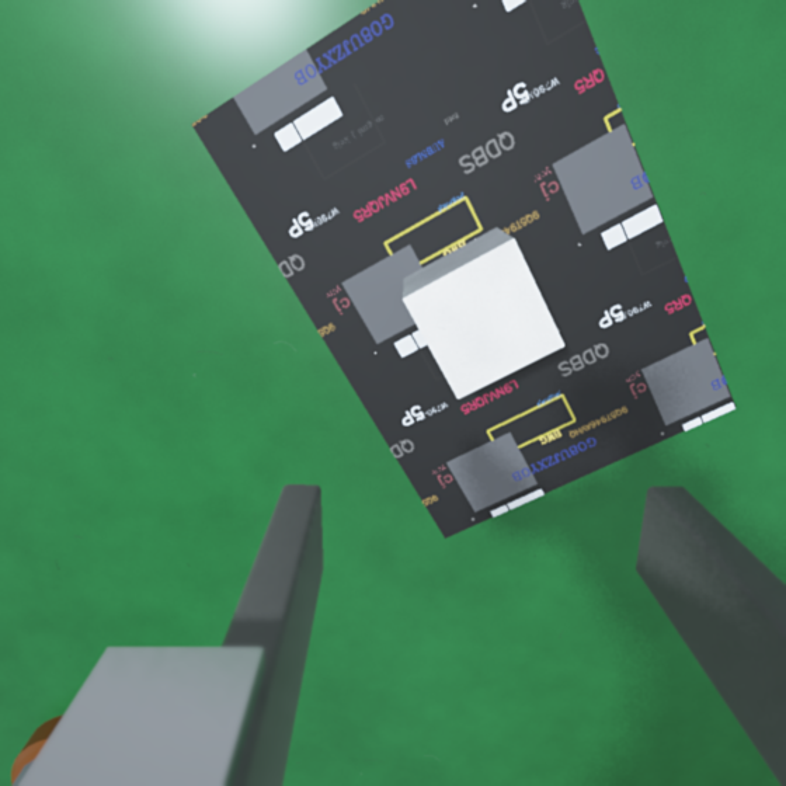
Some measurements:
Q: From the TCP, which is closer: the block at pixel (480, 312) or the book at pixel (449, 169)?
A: the block
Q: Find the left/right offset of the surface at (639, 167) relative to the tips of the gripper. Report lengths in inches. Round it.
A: right: 3in
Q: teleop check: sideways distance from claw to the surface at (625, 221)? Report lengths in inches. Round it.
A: right: 3in
